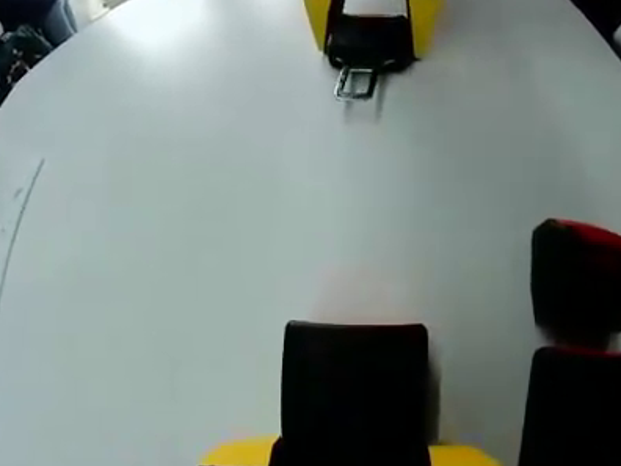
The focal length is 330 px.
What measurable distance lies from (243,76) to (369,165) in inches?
4.94

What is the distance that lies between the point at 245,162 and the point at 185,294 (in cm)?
7.8

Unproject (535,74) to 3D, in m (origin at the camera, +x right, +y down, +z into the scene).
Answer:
(0.148, -0.117, 0.172)

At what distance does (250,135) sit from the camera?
19.1 cm

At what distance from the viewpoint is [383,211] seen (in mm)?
152

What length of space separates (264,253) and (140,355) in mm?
87

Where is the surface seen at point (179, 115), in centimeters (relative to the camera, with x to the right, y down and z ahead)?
(-9.6, -8.7, 21.9)

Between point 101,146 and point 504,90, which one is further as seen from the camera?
point 101,146

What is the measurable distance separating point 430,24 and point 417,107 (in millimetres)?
63

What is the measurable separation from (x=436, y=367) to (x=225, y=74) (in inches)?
9.30

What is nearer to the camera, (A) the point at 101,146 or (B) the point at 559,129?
(B) the point at 559,129

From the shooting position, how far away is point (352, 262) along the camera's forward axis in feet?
0.477

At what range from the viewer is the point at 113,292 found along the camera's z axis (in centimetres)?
17.1

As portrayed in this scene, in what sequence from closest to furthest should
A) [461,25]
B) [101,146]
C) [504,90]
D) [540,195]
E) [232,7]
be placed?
[540,195] → [504,90] → [461,25] → [101,146] → [232,7]

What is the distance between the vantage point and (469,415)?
0.108 m

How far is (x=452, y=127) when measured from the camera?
0.539 feet

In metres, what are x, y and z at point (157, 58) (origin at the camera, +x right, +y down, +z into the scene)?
(-0.154, -0.176, 0.274)

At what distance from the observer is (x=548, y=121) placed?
155 mm

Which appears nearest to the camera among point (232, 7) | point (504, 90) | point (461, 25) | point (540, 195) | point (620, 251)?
point (620, 251)

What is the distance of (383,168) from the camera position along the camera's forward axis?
162 mm

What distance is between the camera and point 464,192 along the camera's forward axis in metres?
0.147

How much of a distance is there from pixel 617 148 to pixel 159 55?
0.388 m

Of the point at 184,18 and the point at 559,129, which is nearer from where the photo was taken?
the point at 559,129
